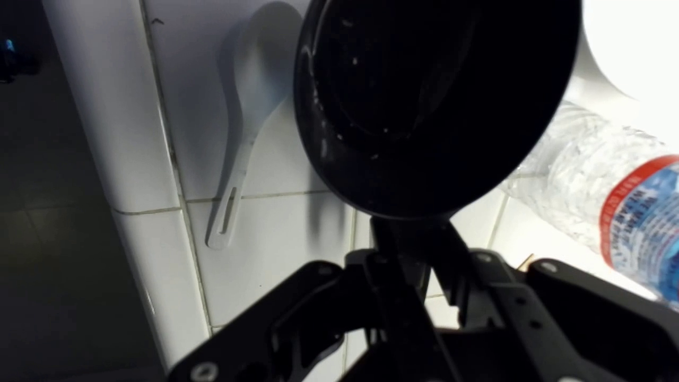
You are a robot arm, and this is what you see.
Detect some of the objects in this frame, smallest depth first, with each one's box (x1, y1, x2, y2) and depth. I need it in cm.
1. clear plastic water bottle: [500, 101, 679, 305]; 15.5 cm
2. white plastic spoon: [207, 2, 302, 249]; 18.4 cm
3. white round plate: [583, 0, 679, 101]; 21.3 cm

